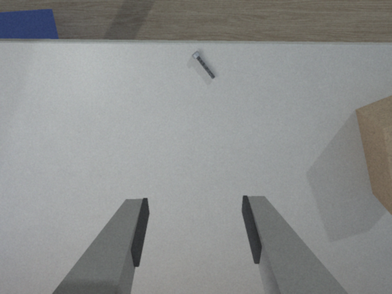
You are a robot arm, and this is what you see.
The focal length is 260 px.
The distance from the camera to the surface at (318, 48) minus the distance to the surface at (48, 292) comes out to -29.0 centimetres.
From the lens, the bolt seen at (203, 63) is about 37.6 centimetres away.
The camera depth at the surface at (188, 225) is 54.3 centimetres.
